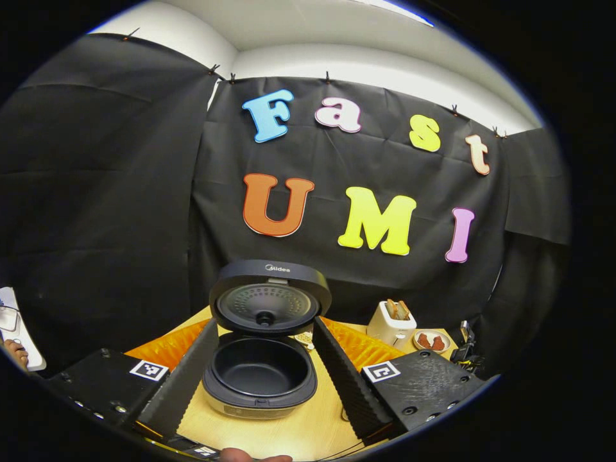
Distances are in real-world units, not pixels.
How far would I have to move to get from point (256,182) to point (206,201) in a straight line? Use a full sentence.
Taking depth into account, point (256,182) and point (206,201) are 26.8 centimetres apart.
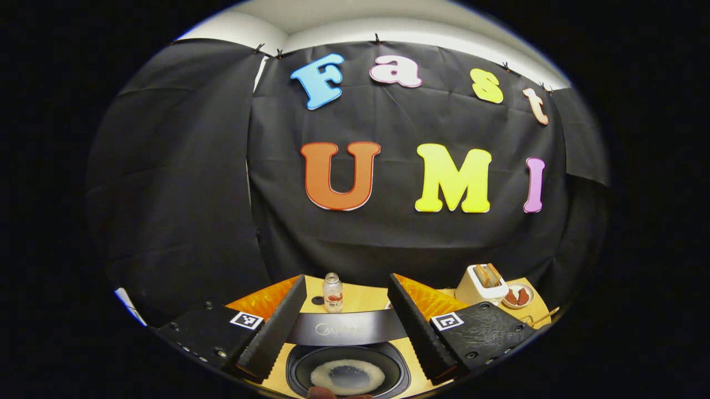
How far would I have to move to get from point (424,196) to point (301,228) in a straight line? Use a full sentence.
Taking depth into account, point (424,196) and point (301,228) are 52.1 centimetres apart.
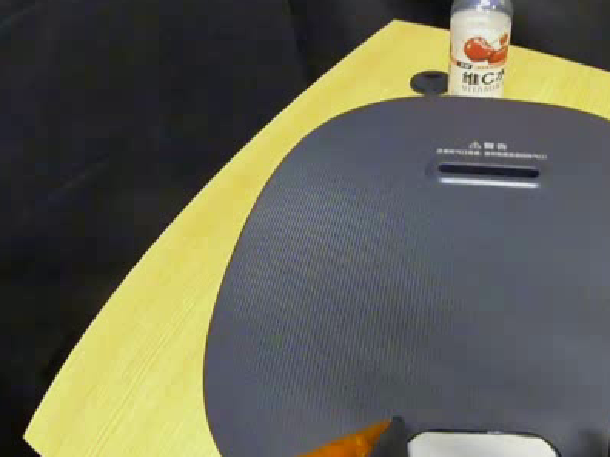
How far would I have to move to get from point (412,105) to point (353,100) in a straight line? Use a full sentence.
Taking depth into account, point (412,105) and point (353,100) are 31.9 centimetres apart.
